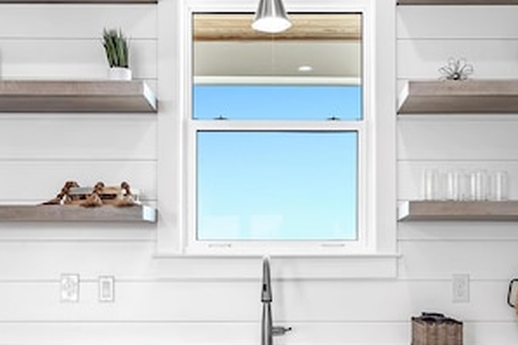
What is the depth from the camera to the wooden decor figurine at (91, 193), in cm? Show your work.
Opposite edges: (44, 201), (139, 203)
Actual span across the view ≈ 37.8 cm
Apparent span = sqrt((139 - 44)^2 + (203 - 201)^2) = 95 px
Focal length ≈ 800 px
Depth = focal length * actual span / apparent span = 800 * 37.8 / 95 = 318.3 cm
